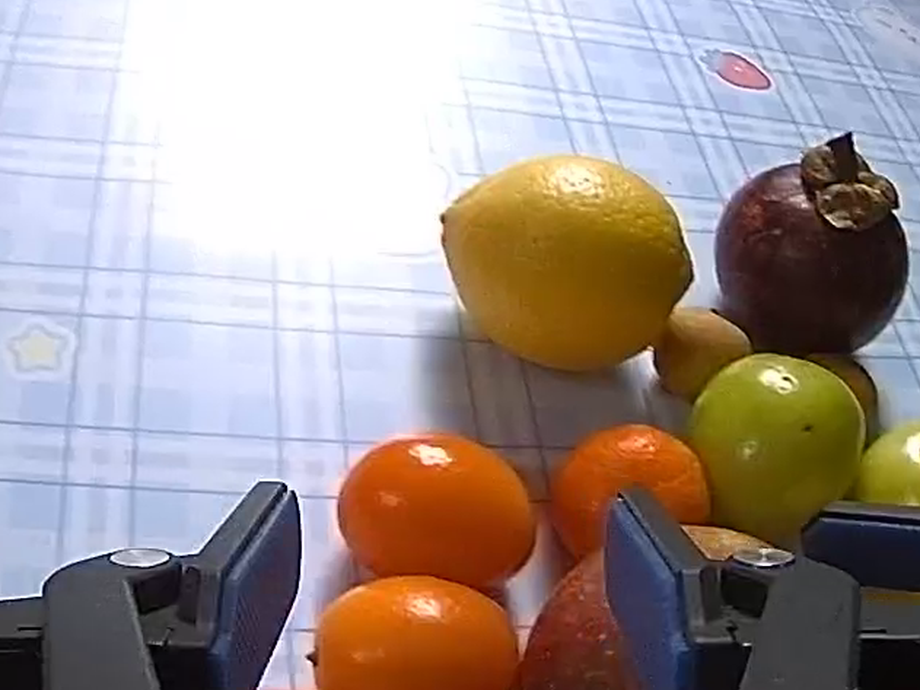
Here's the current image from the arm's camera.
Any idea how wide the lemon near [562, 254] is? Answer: 2.3 in
